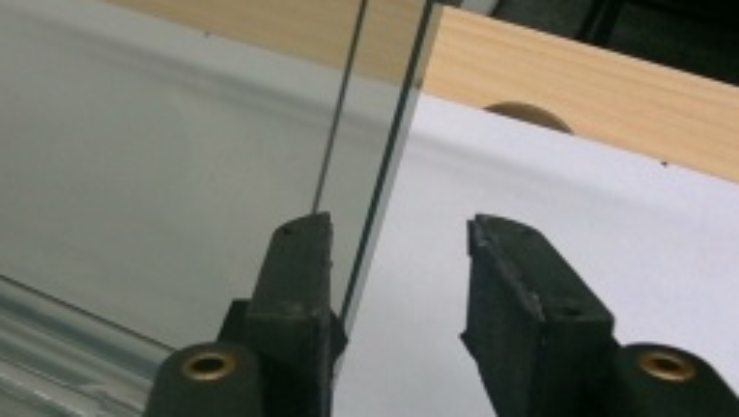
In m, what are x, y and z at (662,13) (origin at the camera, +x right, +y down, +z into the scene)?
(0.670, -0.448, 1.475)

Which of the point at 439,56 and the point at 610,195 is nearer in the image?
the point at 610,195

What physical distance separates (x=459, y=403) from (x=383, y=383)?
0.023 meters

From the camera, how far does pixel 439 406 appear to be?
184 millimetres

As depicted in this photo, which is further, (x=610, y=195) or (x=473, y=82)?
(x=473, y=82)

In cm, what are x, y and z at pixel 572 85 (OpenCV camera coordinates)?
(9.9, -6.0, 31.5)

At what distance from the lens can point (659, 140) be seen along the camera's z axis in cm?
29.5

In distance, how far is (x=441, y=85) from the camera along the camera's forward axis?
30.9 centimetres

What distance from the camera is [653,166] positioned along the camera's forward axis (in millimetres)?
245

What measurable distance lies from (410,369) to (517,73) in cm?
18.3

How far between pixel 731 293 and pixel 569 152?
0.076 metres

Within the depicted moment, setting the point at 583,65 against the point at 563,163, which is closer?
the point at 563,163

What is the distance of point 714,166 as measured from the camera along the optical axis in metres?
0.287

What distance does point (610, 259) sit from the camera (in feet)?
0.722

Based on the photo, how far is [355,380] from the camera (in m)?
0.188

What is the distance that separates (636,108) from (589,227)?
0.355ft

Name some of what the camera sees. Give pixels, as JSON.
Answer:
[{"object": "lid", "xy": [27, 146]}]

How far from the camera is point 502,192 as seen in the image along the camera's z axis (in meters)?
0.237
